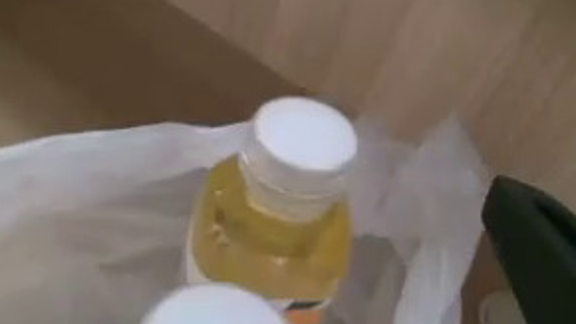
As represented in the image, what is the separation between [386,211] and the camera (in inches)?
13.06

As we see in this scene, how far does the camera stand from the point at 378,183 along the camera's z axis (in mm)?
328

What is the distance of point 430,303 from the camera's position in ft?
1.060

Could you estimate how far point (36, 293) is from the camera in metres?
0.340
